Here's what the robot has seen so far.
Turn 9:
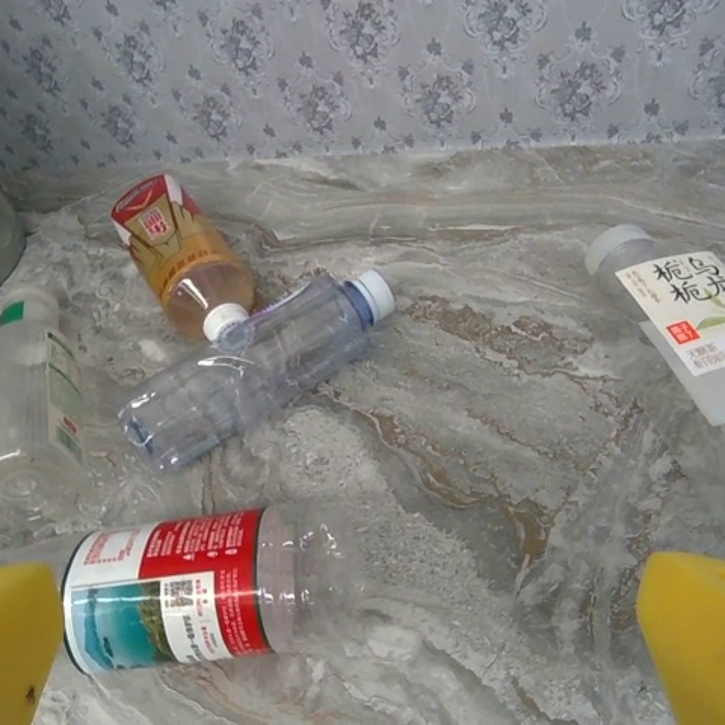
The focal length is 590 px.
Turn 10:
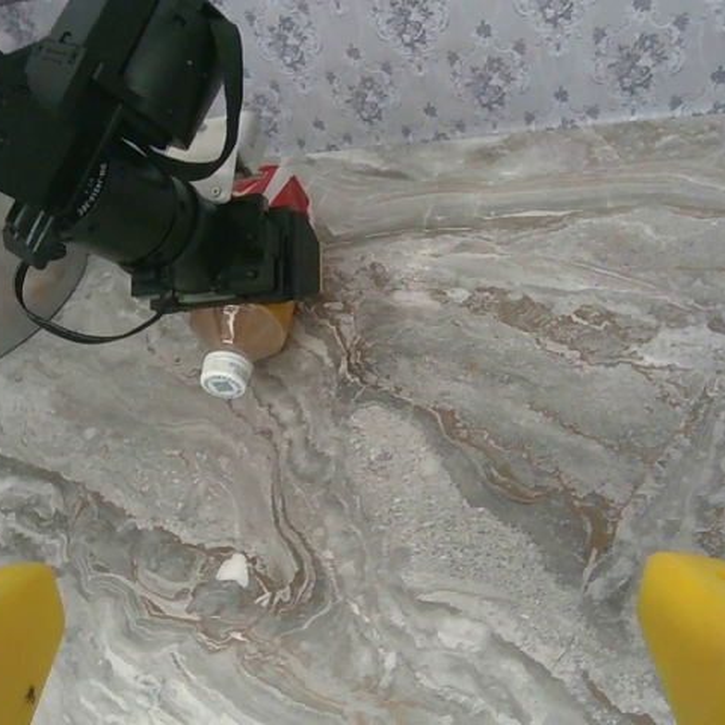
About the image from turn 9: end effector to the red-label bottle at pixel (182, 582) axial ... 4.7 in.
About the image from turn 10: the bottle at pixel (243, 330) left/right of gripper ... Left.
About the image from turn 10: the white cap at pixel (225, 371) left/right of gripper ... Left.
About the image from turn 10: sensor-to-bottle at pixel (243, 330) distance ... 15.5 in.
